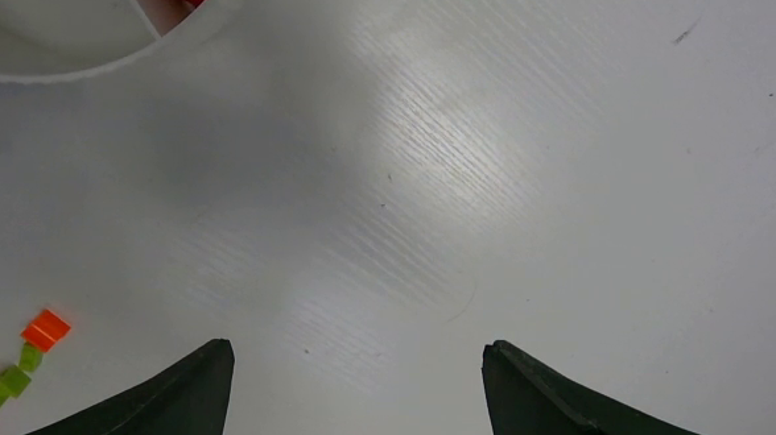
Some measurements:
To grab the lime-green lego seen at [32, 356], should the operator jog the gripper to the left or right, as seen in the camera image? left
If someone looks at a mirrored copy of this photo, which side, left or right, should they search for the lime-green lego seen at [32, 356]? right
